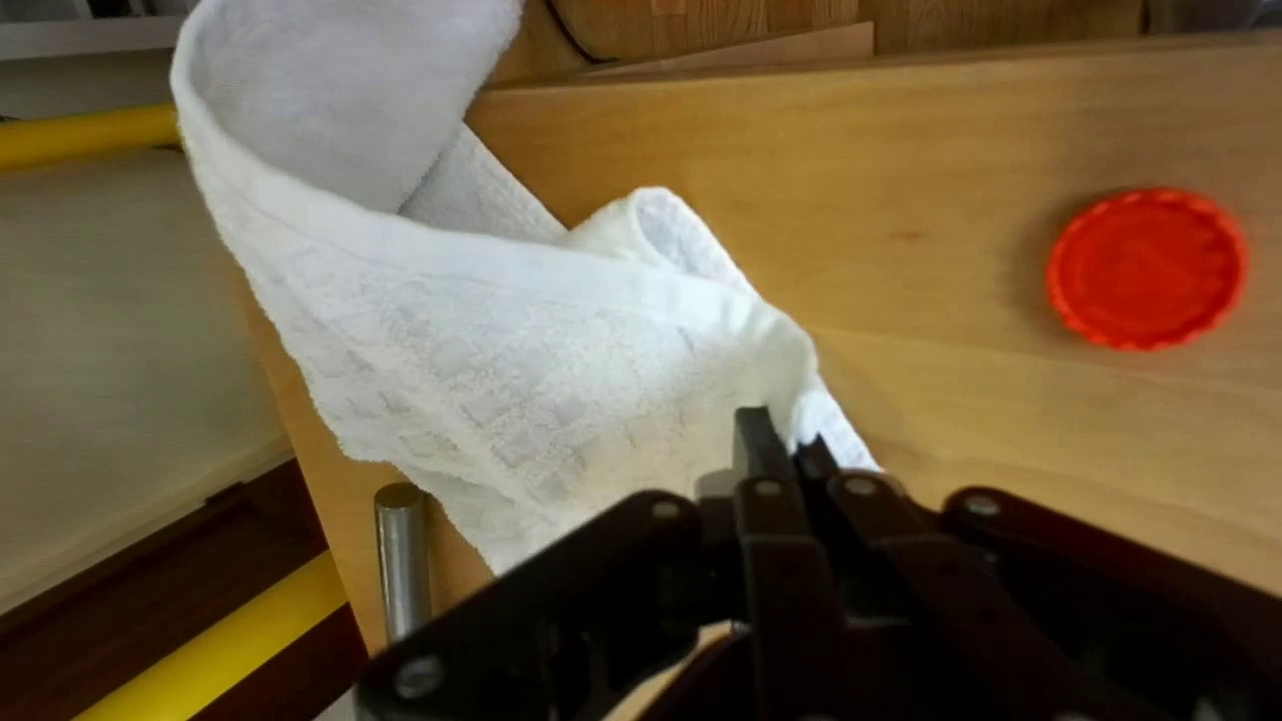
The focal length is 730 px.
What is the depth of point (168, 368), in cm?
173.6
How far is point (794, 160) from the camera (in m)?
0.175
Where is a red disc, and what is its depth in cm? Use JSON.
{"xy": [1148, 267], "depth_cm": 14.2}
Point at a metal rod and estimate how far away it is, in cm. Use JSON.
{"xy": [403, 560], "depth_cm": 33.8}
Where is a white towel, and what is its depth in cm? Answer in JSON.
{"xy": [541, 371], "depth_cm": 19.4}
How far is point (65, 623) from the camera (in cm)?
150.3
